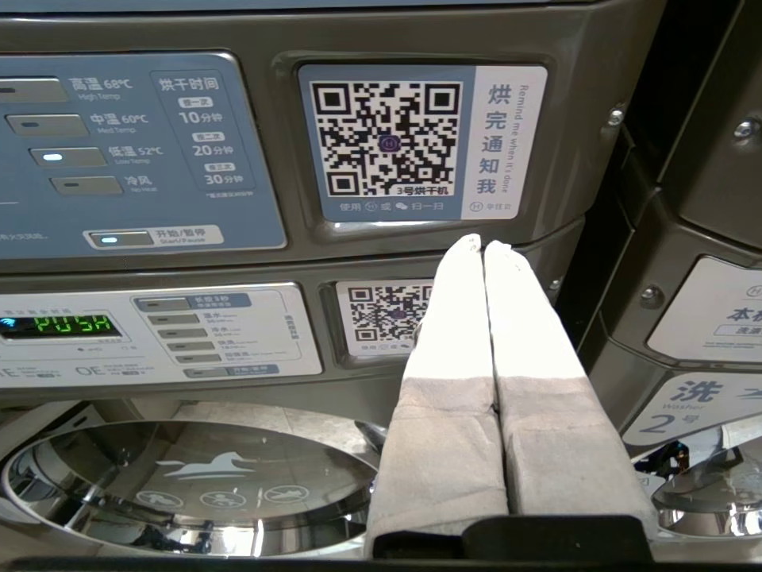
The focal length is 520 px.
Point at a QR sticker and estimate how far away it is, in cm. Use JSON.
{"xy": [386, 121], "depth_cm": 22.2}
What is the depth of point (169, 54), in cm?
18.9
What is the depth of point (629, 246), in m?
0.353
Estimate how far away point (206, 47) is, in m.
0.188
